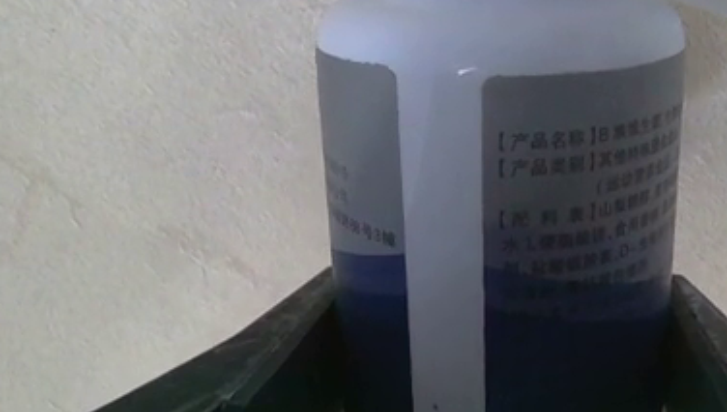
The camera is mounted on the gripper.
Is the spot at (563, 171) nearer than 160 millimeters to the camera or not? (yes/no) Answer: Yes
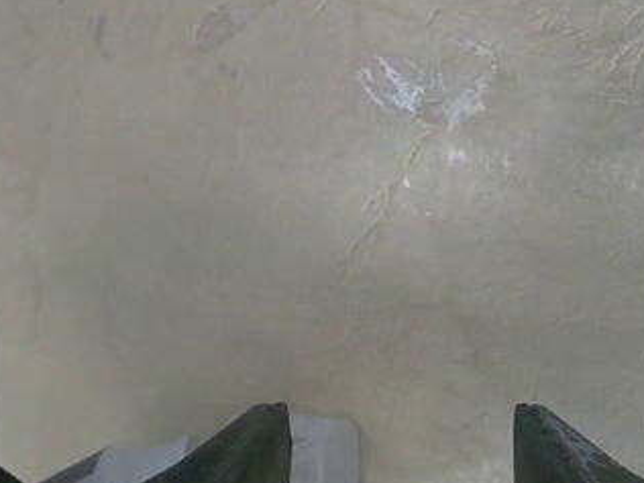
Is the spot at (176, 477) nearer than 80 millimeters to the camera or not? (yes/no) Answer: No
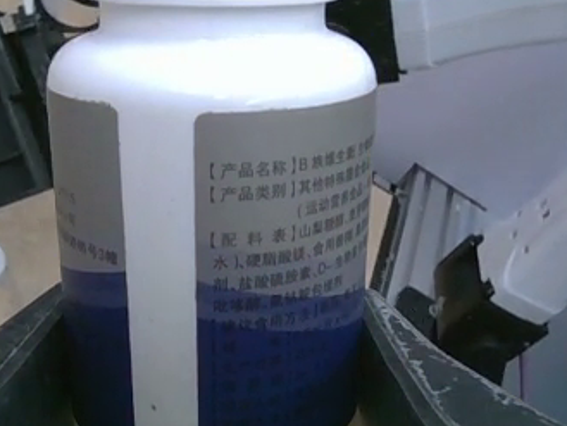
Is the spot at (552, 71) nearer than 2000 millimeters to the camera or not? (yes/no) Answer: Yes
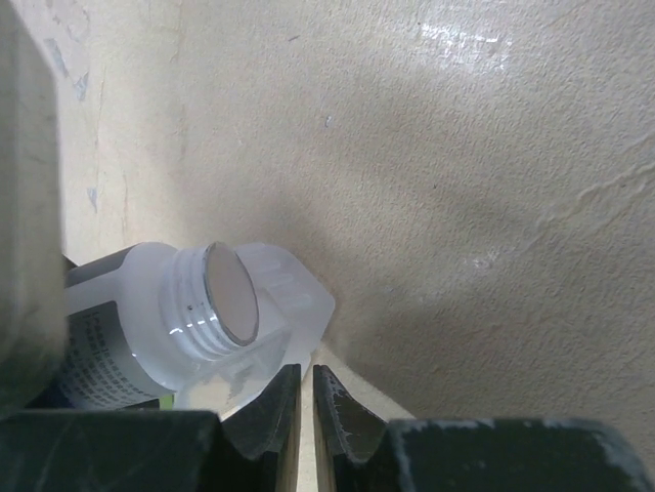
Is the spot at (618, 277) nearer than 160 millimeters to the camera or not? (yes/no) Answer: Yes
